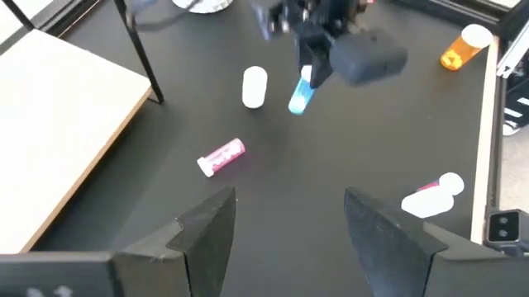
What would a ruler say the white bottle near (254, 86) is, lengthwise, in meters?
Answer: ~0.064 m
